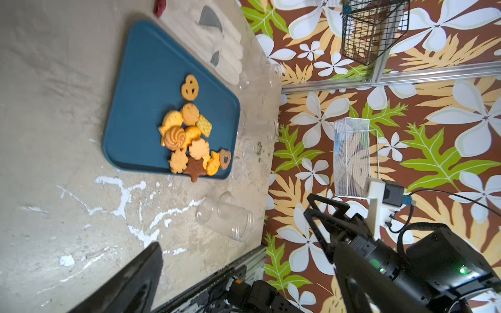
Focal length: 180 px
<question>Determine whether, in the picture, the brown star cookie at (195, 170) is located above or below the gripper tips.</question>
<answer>above</answer>
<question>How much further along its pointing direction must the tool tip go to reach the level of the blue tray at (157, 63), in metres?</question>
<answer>about 0.267 m</answer>
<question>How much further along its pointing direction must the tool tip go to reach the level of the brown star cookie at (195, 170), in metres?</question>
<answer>about 0.248 m</answer>
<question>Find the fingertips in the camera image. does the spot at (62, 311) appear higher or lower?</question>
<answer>lower</answer>
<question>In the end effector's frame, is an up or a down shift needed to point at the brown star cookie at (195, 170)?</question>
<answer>down</answer>
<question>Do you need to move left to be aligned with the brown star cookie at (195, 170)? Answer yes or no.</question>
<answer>yes</answer>
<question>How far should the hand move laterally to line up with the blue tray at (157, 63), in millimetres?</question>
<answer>155 mm left</answer>
